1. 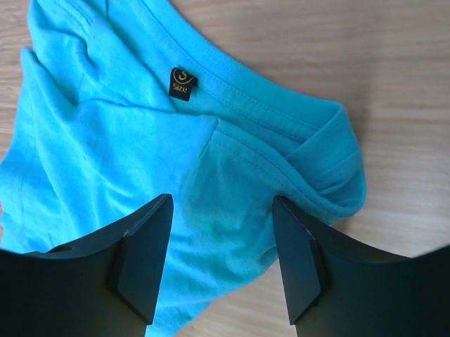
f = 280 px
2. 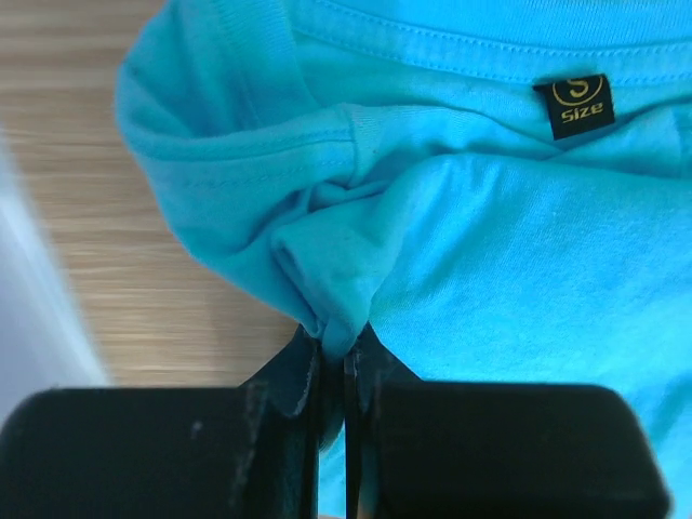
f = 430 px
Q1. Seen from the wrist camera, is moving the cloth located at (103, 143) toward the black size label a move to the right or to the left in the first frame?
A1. right

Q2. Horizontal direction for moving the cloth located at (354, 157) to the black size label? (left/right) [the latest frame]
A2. right

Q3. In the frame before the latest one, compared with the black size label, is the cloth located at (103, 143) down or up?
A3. down

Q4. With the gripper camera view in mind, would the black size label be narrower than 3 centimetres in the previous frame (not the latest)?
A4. yes

